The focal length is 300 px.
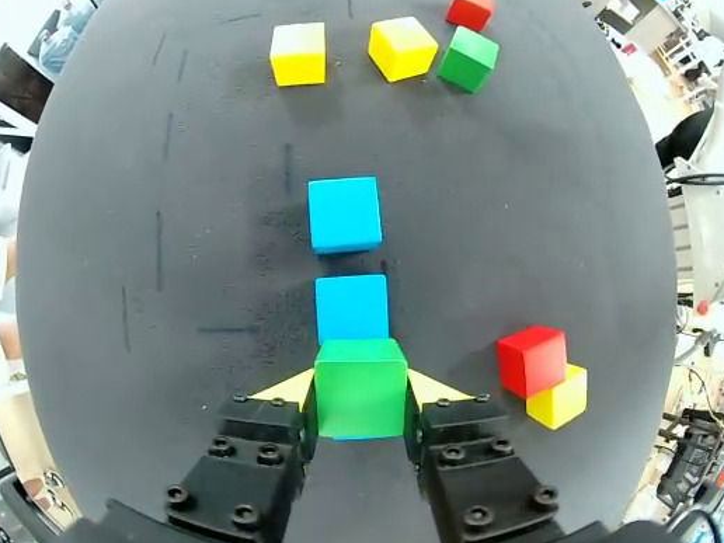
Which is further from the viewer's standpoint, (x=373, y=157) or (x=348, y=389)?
(x=373, y=157)

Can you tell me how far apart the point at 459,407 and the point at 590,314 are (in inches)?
6.48

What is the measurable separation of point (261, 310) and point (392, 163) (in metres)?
0.109

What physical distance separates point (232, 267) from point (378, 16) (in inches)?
8.32

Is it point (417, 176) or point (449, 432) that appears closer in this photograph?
point (449, 432)

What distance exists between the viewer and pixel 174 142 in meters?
0.150

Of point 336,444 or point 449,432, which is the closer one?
point 449,432

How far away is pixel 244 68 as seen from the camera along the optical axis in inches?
6.11

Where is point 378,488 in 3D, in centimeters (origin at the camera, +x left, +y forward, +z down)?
(-1.0, 15.0, 13.8)

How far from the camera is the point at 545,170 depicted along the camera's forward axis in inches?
6.57

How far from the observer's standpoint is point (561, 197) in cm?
16.7

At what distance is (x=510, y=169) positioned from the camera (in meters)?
0.165

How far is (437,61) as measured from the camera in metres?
0.164

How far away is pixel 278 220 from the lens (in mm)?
153

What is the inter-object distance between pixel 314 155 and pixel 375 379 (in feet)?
0.406

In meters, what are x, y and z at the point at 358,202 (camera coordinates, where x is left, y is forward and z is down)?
(0.002, 0.126, -0.030)

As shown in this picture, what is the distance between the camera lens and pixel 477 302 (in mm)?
159
